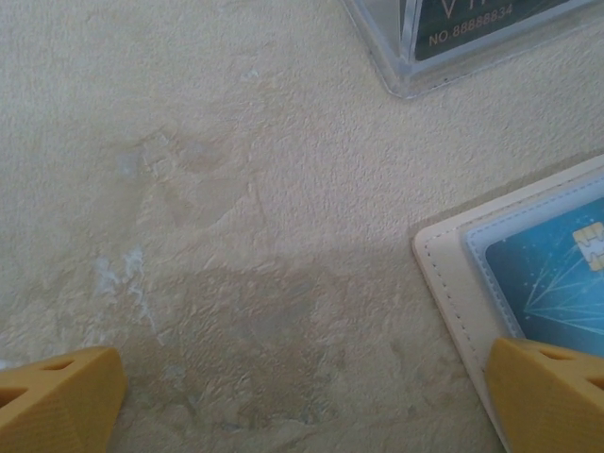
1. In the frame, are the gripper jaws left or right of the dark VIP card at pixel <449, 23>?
left
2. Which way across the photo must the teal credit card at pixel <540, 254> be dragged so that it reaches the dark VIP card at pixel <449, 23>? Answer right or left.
left
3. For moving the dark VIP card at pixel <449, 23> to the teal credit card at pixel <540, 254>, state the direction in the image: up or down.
down
